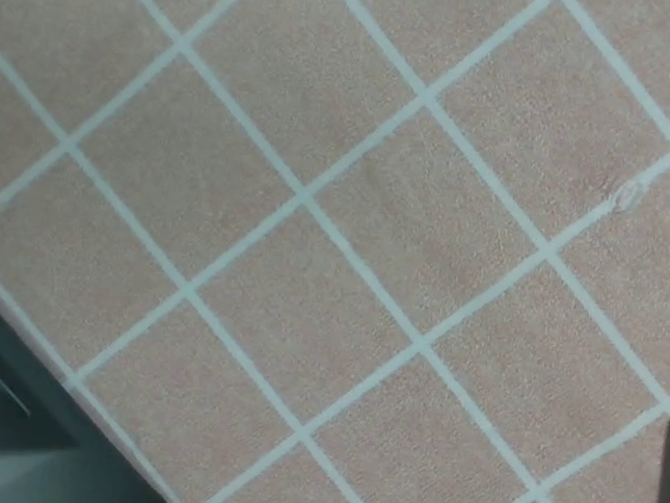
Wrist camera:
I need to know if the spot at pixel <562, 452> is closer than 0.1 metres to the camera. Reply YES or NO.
NO
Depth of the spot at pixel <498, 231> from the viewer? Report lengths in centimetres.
23.6 centimetres
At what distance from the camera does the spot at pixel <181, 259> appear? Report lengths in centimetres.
24.9 centimetres
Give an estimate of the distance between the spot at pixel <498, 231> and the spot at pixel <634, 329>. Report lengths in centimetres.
4.2 centimetres
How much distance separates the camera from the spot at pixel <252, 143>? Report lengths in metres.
0.242 metres
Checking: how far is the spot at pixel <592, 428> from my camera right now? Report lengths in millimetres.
239 millimetres
